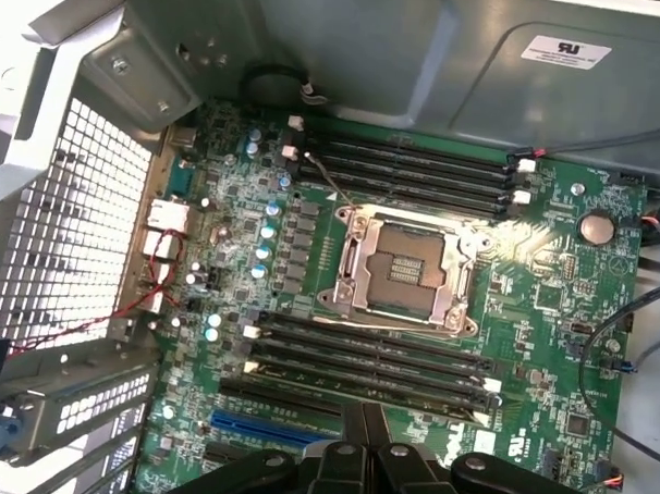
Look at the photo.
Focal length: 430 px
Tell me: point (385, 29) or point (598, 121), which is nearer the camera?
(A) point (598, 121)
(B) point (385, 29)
(B) point (385, 29)
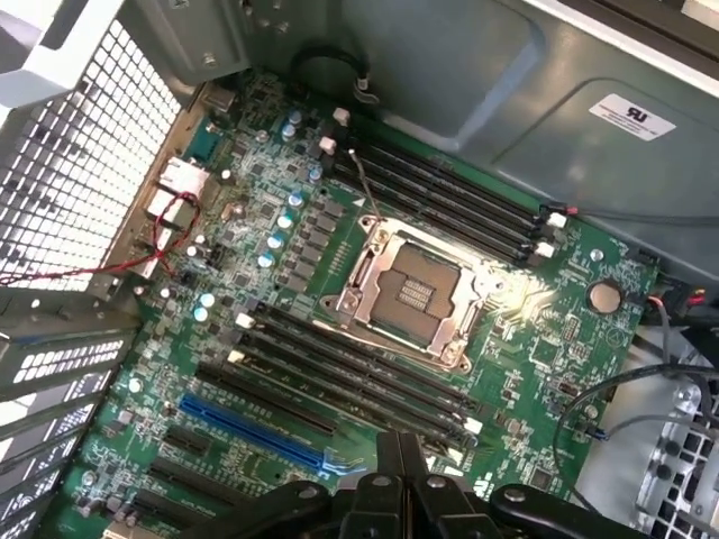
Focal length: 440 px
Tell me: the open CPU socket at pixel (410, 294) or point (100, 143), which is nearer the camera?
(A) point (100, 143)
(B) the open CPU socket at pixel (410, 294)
(A) point (100, 143)
